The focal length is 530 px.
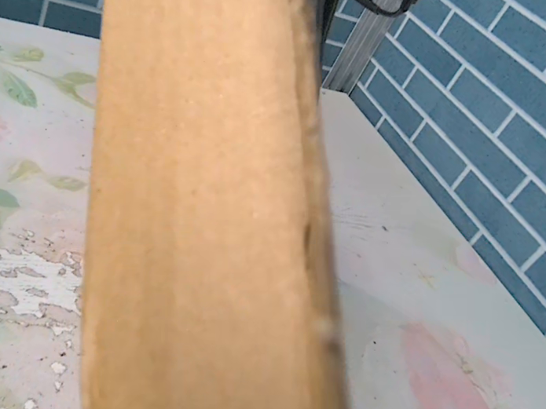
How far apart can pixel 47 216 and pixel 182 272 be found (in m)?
0.328

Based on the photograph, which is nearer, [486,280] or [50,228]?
[50,228]

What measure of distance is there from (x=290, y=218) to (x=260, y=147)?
0.040 ft

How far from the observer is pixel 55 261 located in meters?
0.347

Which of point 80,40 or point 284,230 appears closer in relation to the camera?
point 284,230

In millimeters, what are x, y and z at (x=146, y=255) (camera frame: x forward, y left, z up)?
(83, 20, -7)

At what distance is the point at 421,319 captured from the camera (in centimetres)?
50.4

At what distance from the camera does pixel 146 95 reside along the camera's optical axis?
0.092 metres

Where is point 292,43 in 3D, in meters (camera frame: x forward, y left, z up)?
(0.089, -0.003, 0.025)

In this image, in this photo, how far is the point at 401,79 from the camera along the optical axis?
0.788 metres

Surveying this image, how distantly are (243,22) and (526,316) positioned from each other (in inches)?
22.97

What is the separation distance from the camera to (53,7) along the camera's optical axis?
0.599 m

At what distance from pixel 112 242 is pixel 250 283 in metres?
0.024

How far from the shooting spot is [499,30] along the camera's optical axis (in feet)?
2.207

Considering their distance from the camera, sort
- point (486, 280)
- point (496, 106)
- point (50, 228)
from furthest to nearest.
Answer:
1. point (496, 106)
2. point (486, 280)
3. point (50, 228)

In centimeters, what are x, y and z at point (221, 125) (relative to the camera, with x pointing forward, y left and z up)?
(8.8, 0.9, 1.2)

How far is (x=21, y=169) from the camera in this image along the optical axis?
15.31 inches

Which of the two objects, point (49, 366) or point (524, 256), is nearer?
point (49, 366)

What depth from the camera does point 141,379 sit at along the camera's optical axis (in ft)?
0.250

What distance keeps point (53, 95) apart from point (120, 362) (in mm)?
452

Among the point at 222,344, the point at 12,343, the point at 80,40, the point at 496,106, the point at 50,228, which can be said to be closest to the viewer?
the point at 222,344

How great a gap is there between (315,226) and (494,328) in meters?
0.524

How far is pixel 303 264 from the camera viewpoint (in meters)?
0.078
